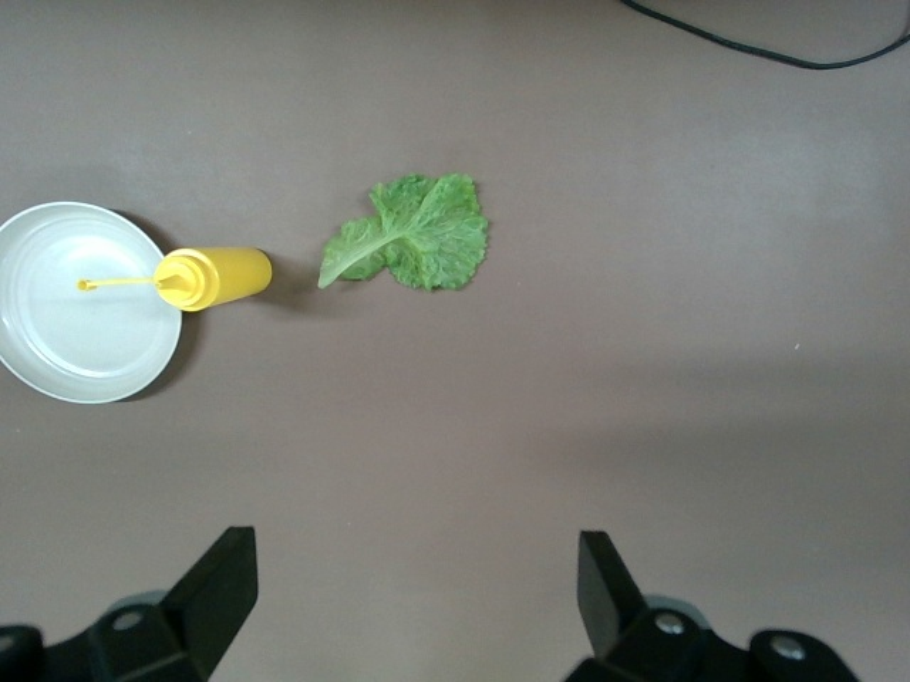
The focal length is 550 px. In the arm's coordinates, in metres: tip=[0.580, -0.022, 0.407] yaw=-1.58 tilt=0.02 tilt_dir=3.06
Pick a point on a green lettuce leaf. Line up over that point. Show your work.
Green lettuce leaf: at (424, 233)
Going straight down, the gripper lands at: (444, 347)
Gap right in the image ~ -0.017 m
Gap up in the image ~ 0.114 m
Image right, in the arm's axes = (cos(yaw), sin(yaw)) = (cos(-1.58), sin(-1.58)) = (-0.009, -1.000)
Image up, in the arm's axes = (-sin(yaw), cos(yaw)) = (1.000, -0.009)
Move = gap right * image right + gap up * image up = -0.017 * (-0.009, -1.000) + 0.114 * (1.000, -0.009) = (0.114, 0.016) m
Target = tip + move = (0.580, -0.022) + (0.114, 0.016) = (0.694, -0.006) m
Distance to move = sqrt(0.114**2 + 0.016**2) = 0.115 m
Lined up to begin with (within 0.02 m)? 0.115 >= 0.02, so no
